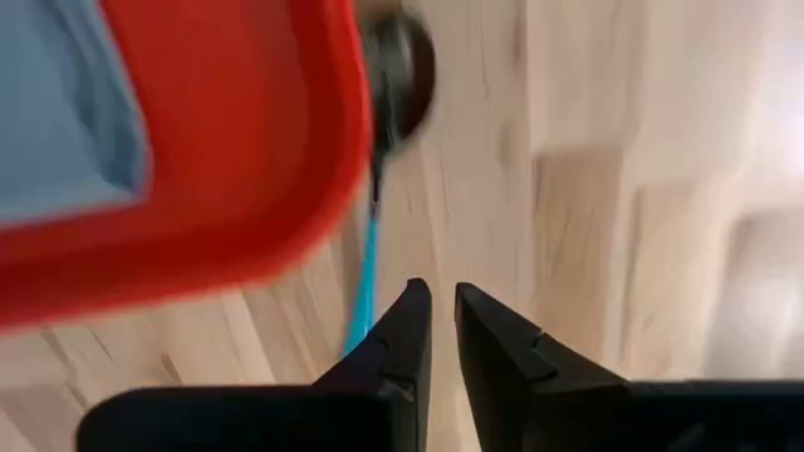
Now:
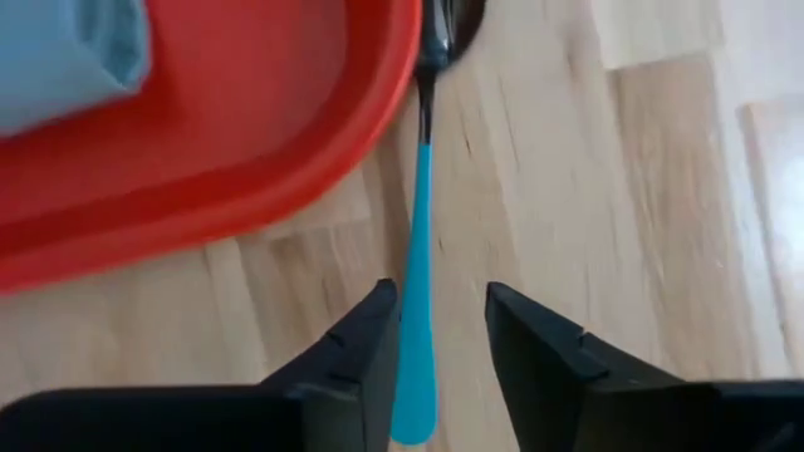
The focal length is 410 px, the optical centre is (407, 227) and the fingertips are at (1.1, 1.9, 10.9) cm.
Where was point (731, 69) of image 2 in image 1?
[636, 156]
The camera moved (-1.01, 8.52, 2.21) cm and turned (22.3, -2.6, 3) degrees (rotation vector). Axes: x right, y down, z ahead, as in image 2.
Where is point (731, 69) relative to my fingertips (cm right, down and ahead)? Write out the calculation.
Match in image 1: (636, 156)
Lens distortion: small
Corrected for the turn = (636, 156) rotated by (-22.3, 2.6, -3) degrees = (662, 305)
Parallax in y = 305 - 69 = 236 px
Pixels from centre = 305 - 227 = 78 px
Depth = (focal length * move down - pixels from centre * move ahead) / parallax = (410 * 8.52 - 78 * 2.21) / 236 = (3493.2 - 172.38) / 236 = 3320.82 / 236 = 14.1 cm
Right of the camera: about 11.3 cm
Down from the camera: about -5.5 cm
Offset = (right, down, depth) - fingertips = (11.3, -5.5, 14.1) - (1.1, 1.9, 10.9) = (10.2, -7.4, 3.2) cm
Is that point where the fingertips would close? no
